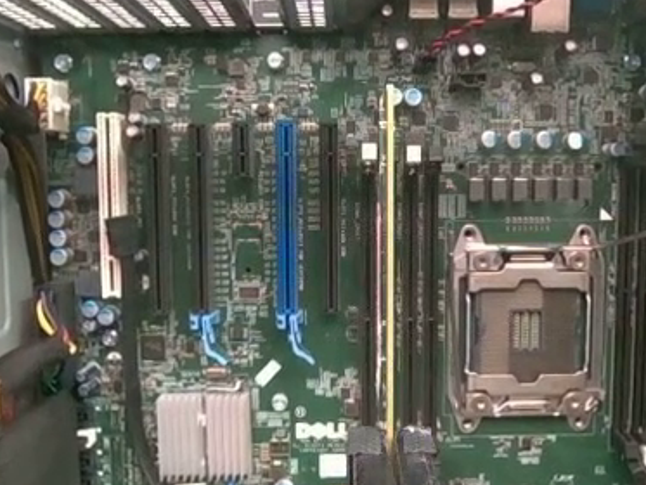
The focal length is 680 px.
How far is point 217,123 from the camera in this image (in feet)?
1.076

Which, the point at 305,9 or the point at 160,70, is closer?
the point at 305,9

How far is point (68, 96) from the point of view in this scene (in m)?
0.328

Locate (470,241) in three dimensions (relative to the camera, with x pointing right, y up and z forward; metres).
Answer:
(0.071, 0.000, 0.328)

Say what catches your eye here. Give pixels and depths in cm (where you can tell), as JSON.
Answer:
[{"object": "ram", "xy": [390, 248]}, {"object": "green board", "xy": [231, 75], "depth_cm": 32.5}]

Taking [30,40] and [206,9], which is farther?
[30,40]

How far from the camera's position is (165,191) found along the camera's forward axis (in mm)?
324

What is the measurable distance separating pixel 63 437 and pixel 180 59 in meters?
0.180

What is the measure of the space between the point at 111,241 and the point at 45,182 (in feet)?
0.164

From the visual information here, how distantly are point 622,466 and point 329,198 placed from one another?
20.1cm

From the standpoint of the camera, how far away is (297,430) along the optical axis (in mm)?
340

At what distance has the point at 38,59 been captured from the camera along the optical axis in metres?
0.327

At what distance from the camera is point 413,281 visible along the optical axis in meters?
0.329

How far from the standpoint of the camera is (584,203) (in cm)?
32.6

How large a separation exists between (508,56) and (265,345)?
0.182 meters

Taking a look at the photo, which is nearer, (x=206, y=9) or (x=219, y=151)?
(x=206, y=9)

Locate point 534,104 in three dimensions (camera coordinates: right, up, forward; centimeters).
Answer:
(10.2, 6.6, 32.3)

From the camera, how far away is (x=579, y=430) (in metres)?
0.336
